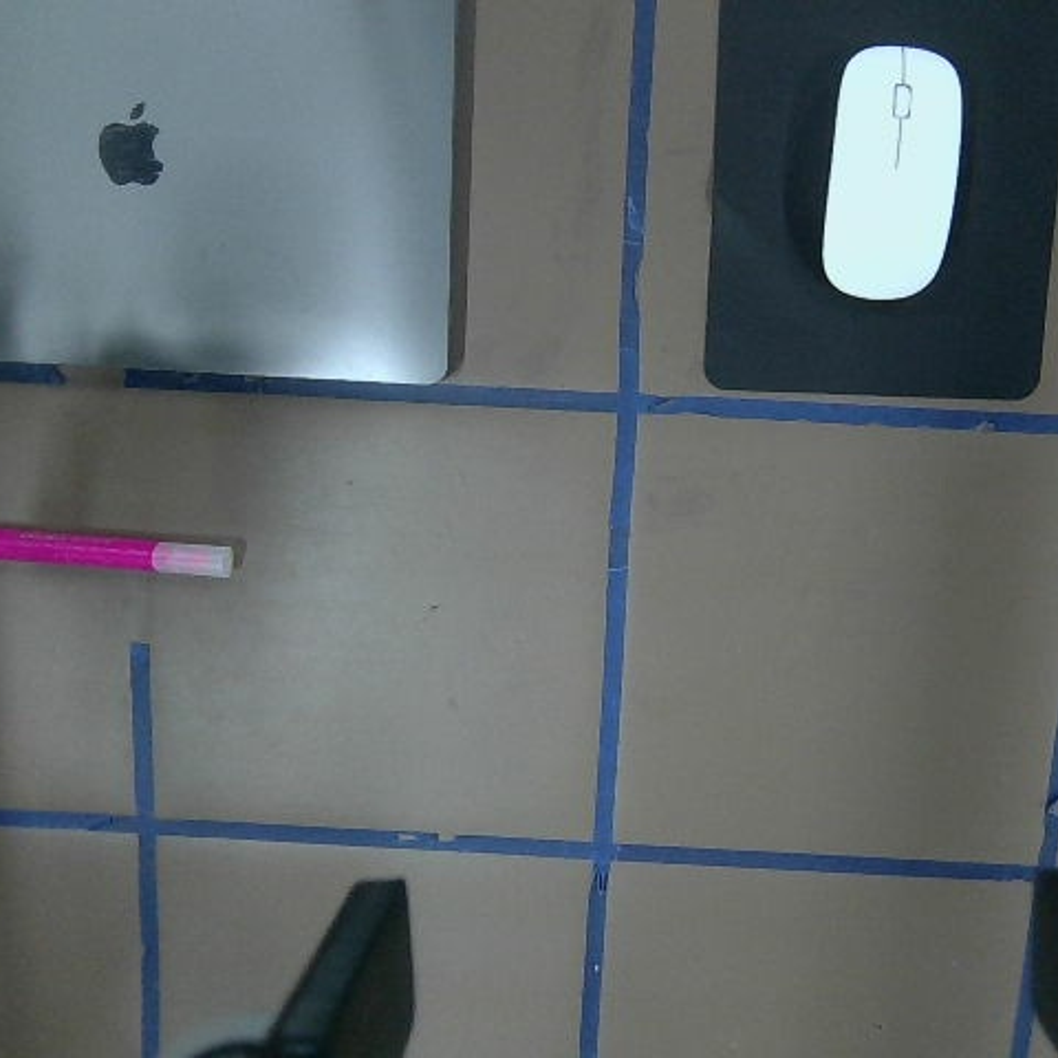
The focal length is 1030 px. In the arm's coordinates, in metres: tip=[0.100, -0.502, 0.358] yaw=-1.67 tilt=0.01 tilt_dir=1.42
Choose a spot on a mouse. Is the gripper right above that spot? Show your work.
Mouse: at (891, 188)
Where the gripper would land: (675, 563)
Offset right in the image ≈ 0.102 m
Offset up in the image ≈ 0.176 m
Image right, in the arm's axes = (cos(yaw), sin(yaw)) = (cos(-1.67), sin(-1.67)) = (-0.099, -0.995)
Image up, in the arm's axes = (-sin(yaw), cos(yaw)) = (0.995, -0.099)
Move = offset right × image right + offset up × image up = 0.102 × (-0.099, -0.995) + 0.176 × (0.995, -0.099) = (0.165, -0.119) m
New position = tip + move = (0.100, -0.502) + (0.165, -0.119) = (0.265, -0.621) m
Distance to move = √(0.165² + (-0.119)²) = 0.203 m
Lined up (within 0.02 m)? 0.203 ≥ 0.02, so no
